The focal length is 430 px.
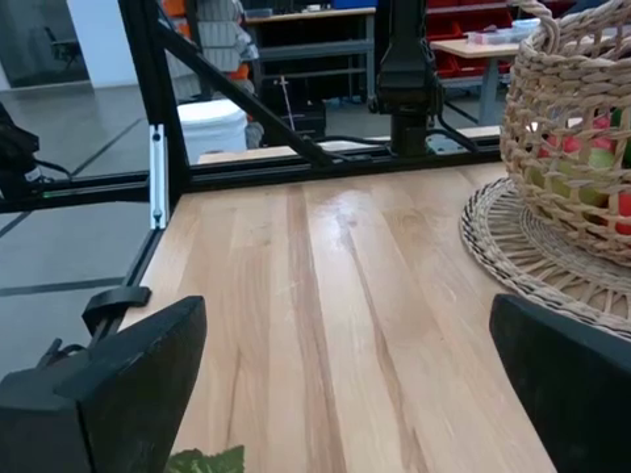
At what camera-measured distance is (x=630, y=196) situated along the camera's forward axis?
1.046ft

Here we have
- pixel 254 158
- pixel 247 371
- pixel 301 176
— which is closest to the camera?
pixel 247 371

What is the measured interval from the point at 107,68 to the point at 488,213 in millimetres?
5900

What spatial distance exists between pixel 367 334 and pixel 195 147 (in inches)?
80.55

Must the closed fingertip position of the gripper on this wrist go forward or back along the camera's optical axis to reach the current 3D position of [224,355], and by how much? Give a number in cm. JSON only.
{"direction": "forward", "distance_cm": 22.6}

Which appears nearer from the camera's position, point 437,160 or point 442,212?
point 442,212

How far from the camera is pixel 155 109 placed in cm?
57.1

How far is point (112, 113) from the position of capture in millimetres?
4629

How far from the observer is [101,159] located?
11.091 feet

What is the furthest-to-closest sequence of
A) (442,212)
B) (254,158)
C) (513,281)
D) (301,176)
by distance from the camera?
(254,158) > (301,176) > (442,212) > (513,281)

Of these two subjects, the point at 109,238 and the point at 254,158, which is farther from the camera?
the point at 109,238

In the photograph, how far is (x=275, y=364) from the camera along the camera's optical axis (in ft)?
1.062

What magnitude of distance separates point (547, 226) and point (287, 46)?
136.74 inches

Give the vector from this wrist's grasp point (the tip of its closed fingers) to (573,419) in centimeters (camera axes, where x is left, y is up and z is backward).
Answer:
(-4.0, -1.5, 3.0)

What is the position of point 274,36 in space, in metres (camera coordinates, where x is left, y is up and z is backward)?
(0.356, 1.704, -3.596)

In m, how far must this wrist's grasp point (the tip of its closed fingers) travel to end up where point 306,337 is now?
0.247

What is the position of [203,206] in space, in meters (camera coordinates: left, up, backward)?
(0.157, 0.041, -0.587)

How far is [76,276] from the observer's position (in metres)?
1.980

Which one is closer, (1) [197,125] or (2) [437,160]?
(2) [437,160]

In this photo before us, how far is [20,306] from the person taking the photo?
1.804 metres

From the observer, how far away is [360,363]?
319 mm

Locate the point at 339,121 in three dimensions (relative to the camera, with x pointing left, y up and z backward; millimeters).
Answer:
(-208, 1002, -3709)

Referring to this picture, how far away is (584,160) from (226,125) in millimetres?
2051

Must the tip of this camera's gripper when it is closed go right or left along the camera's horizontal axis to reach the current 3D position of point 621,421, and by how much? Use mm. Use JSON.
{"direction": "right", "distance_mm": 41}

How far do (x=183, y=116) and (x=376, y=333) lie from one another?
2120 mm

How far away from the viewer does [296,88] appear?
371.5cm

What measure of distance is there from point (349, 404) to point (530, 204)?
0.276 m
